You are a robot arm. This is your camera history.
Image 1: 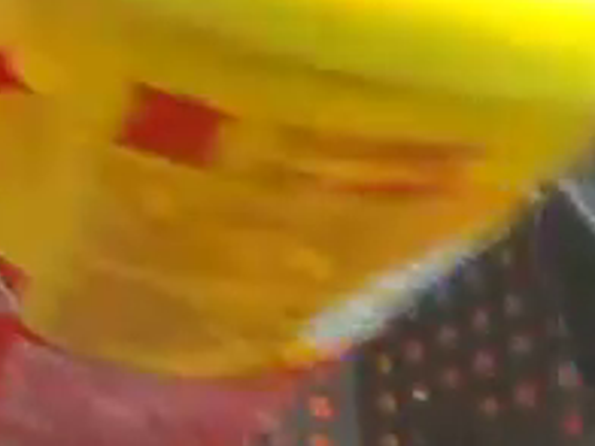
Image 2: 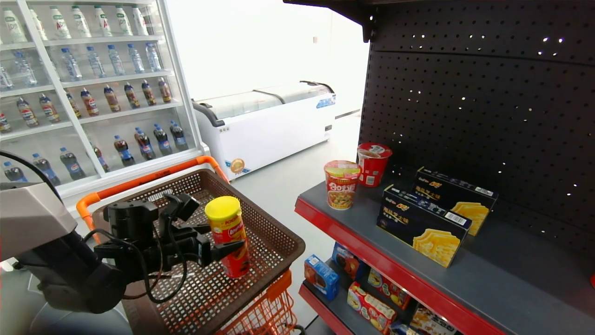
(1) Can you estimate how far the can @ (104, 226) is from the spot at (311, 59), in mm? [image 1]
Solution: About 20 millimeters.
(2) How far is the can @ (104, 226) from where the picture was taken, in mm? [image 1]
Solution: About 60 millimeters.
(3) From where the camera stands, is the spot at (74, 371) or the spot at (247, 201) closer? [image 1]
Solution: The spot at (247, 201).
